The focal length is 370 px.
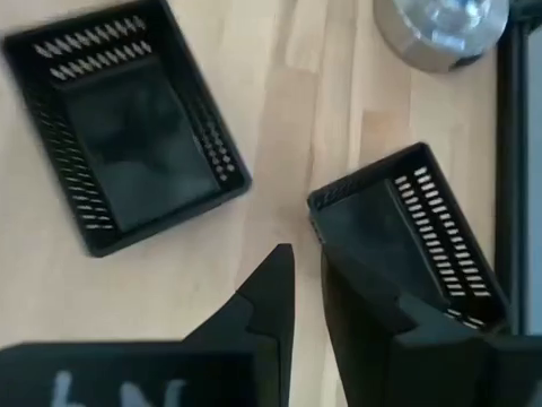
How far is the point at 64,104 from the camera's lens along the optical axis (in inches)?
11.29

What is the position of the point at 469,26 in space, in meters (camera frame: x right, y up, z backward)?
(0.184, 0.164, -0.333)

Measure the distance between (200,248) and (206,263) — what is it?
1.4 cm

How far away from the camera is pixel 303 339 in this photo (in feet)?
0.95

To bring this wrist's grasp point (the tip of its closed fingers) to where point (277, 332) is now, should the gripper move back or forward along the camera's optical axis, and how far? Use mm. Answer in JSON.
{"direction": "back", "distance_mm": 50}

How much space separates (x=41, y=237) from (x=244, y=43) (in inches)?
9.34

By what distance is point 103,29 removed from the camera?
25.6cm

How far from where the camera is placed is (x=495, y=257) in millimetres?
330

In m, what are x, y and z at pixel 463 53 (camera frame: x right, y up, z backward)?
(0.180, 0.140, -0.335)

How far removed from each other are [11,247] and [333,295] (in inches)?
10.63

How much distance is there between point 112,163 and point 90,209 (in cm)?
5.5

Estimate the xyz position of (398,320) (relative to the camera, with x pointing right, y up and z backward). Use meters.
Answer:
(0.022, -0.020, -0.063)

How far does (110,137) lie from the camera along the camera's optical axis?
289mm

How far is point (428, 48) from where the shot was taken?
0.34m

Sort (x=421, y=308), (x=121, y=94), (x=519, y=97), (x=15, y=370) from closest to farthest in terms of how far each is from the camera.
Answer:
(x=15, y=370) < (x=421, y=308) < (x=121, y=94) < (x=519, y=97)

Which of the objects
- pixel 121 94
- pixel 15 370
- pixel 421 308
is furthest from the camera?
pixel 121 94

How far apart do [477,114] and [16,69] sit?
0.40 meters

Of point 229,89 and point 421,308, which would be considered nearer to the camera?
point 421,308

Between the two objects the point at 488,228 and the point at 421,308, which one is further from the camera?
the point at 488,228

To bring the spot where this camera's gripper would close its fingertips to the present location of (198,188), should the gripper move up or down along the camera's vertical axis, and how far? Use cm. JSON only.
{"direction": "up", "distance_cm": 3.1}

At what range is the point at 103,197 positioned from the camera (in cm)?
27.5

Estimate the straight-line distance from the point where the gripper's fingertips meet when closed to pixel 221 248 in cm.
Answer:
19.5

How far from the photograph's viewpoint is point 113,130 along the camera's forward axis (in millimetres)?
291

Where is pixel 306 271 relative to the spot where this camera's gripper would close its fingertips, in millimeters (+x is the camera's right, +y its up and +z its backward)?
(18, -38, -195)

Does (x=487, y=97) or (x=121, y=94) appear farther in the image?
(x=487, y=97)

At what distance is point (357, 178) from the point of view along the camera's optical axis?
0.899ft

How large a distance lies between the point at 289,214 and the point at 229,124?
94mm
